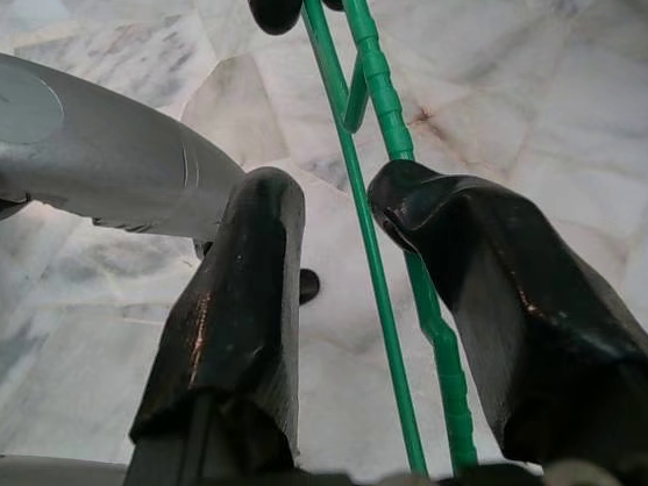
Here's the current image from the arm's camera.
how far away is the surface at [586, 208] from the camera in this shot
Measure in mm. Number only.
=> 897
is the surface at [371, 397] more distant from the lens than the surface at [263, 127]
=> No
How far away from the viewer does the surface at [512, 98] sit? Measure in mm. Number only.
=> 1003
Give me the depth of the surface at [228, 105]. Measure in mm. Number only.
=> 1050
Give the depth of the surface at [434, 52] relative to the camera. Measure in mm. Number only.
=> 1073
